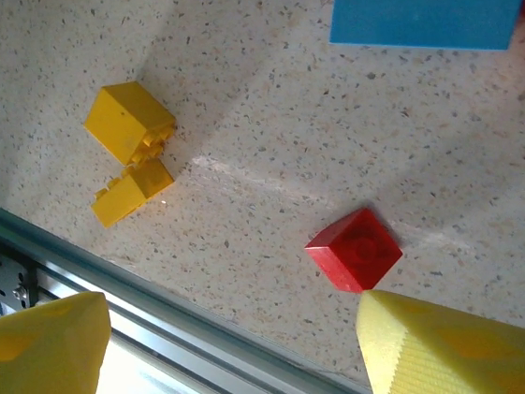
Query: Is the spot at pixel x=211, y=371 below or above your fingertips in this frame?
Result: Below.
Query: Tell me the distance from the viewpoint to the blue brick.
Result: About 13.4 centimeters.
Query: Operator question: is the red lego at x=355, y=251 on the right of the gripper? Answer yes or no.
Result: Yes.
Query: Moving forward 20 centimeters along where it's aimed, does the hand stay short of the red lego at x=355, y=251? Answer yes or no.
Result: No.
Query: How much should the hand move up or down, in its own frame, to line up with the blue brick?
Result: Up 6.4 centimeters.
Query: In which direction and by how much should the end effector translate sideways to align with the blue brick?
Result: Right 7.9 centimeters.
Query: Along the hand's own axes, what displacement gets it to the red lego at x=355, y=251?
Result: Right 6.4 centimeters; down 4.7 centimeters; forward 8.3 centimeters.
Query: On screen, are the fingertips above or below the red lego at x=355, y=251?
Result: Below.
